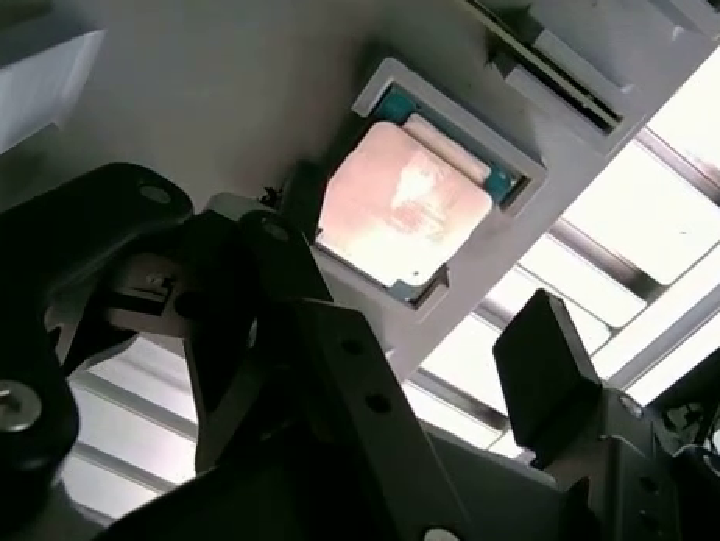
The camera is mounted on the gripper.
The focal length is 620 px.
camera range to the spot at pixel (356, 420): 7.4 centimeters
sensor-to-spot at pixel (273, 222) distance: 11.6 centimeters
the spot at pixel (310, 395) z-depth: 8.1 centimeters
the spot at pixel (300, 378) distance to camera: 8.4 centimeters
